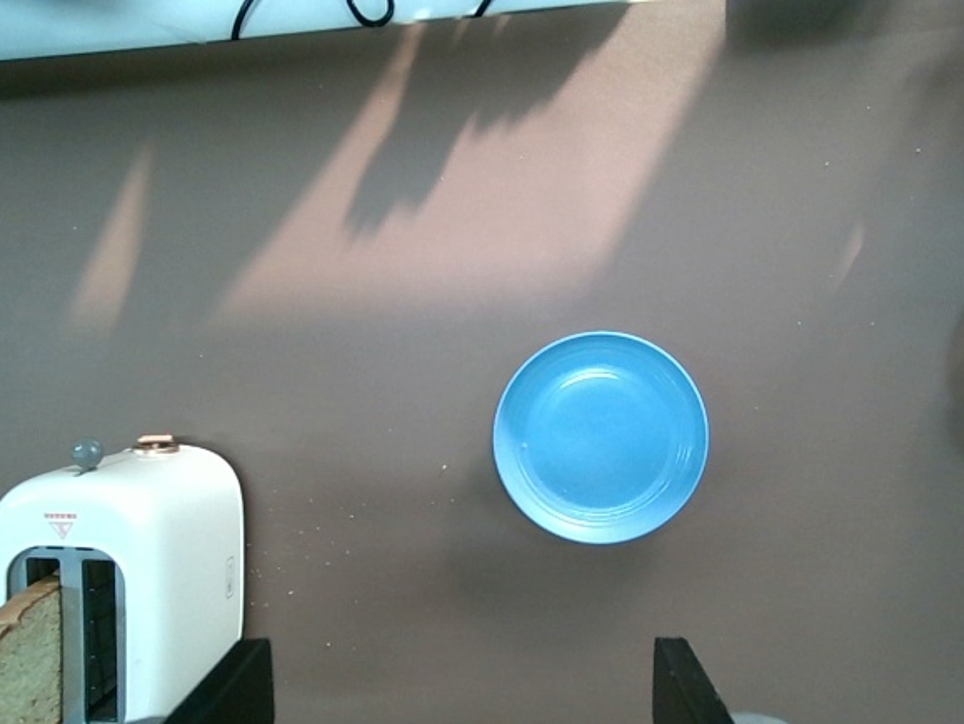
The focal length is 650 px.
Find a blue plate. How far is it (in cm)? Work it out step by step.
Pixel: (602, 417)
Opposite edges: (494, 437), (707, 437)
Apparent span = 707 - 494 = 213 px
True span: about 19.8 cm
Depth = focal length * true span / apparent span = 650 * 19.8 / 213 = 60.4 cm
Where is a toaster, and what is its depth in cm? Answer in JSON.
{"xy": [139, 532], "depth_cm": 47.3}
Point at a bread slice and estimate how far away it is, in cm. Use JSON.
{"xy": [17, 651], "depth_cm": 43.9}
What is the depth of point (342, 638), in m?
0.643
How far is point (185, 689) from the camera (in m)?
0.526
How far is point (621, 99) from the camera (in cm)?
60.0
